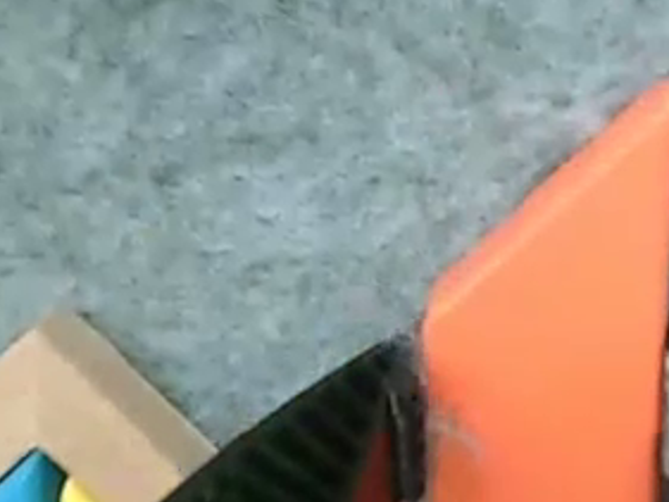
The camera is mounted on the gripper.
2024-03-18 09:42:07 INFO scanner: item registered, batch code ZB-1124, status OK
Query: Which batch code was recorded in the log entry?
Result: ZB-1124
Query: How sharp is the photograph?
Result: Rather blurry and low in detail.
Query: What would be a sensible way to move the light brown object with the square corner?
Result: Grip it by its rim and keep it level so that the pieces inside do not spill out.
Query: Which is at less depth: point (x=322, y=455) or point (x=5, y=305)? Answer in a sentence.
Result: In the depth comparison of point (x=322, y=455) and point (x=5, y=305), the closer one is point (x=322, y=455).
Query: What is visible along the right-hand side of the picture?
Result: A smooth, bright orange part with an angled edge.
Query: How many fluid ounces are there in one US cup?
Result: There are 8 US fluid ounces in one US cup.
